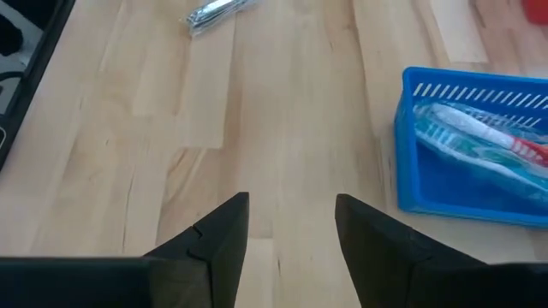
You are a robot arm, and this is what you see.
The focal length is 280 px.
pixel [185, 168] to pixel [342, 229] straight line (mm) = 177
pixel [485, 67] to pixel [399, 200] straight line (mm) = 187
pixel [358, 191] to pixel [302, 110] straight line (mm) = 91
depth at pixel [185, 168] (mm) = 242
deeper of pixel [302, 110] and pixel [399, 200] = pixel [302, 110]
distance camera to pixel [358, 191] (mm) = 234
measured depth of pixel [342, 229] (mm) = 96
less depth (pixel [485, 67] vs pixel [286, 174]) = pixel [286, 174]
